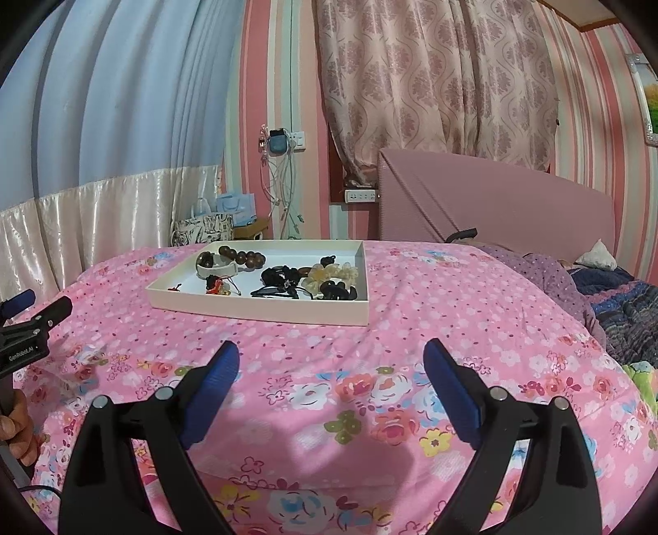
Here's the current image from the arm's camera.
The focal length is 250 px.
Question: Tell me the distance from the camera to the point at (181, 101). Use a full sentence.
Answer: Looking through the camera, the point at (181, 101) is about 63.0 cm away.

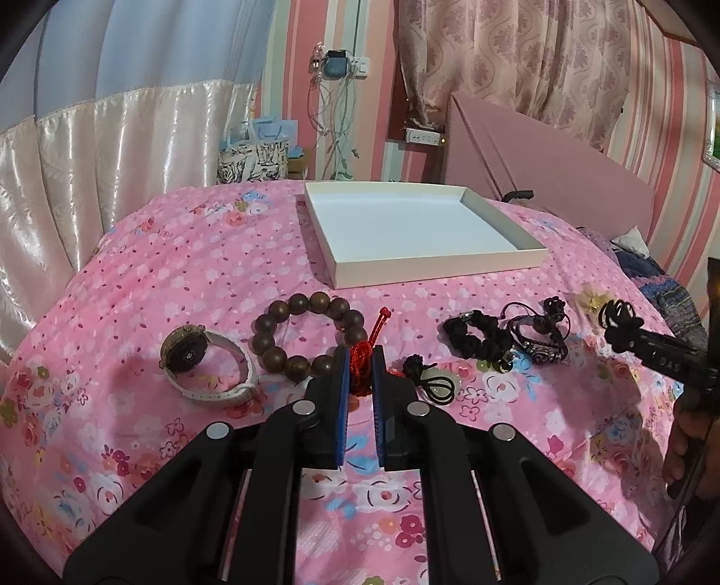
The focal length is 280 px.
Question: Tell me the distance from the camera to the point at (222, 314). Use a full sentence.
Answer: Looking through the camera, the point at (222, 314) is about 23.5 cm away.

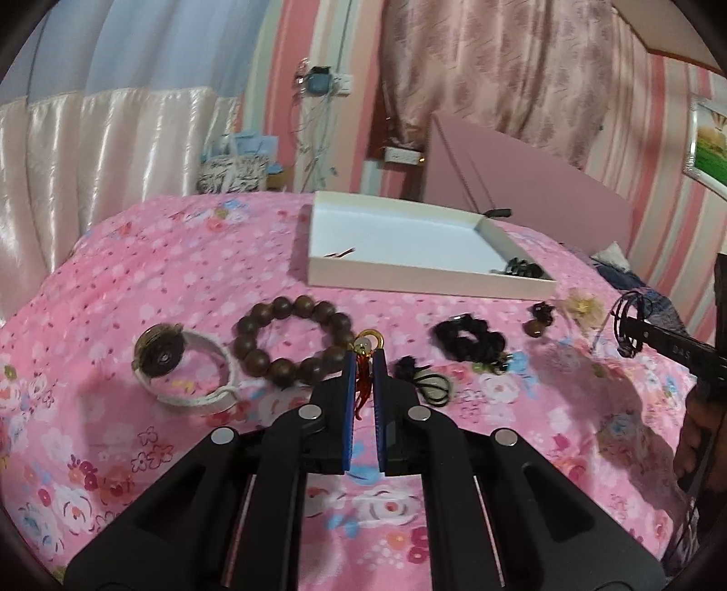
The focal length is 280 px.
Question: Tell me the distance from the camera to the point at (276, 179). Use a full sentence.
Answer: Looking through the camera, the point at (276, 179) is about 85.1 cm away.

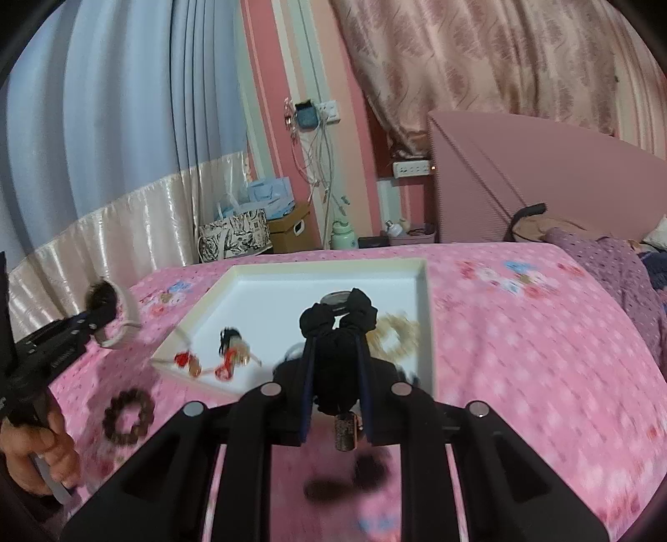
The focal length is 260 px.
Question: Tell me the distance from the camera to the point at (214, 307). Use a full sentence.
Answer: Looking through the camera, the point at (214, 307) is about 38.4 cm away.

